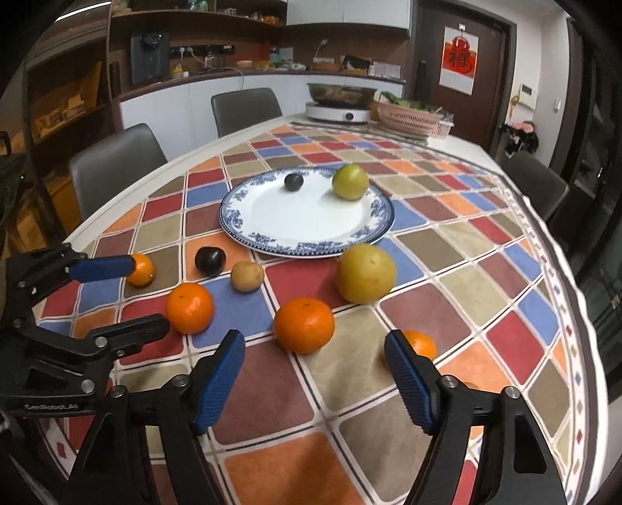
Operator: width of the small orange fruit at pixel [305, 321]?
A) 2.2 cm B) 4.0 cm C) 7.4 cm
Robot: B)
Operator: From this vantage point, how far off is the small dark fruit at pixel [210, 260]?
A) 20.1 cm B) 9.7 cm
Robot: A)
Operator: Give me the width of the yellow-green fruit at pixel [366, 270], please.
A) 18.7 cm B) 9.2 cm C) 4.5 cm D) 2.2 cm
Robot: C)
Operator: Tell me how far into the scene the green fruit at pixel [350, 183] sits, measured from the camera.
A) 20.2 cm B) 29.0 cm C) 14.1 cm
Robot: B)
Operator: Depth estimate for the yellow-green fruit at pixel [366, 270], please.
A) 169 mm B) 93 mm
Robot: A)
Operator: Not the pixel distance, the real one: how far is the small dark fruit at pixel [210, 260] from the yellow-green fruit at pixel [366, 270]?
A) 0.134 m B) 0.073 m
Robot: A)
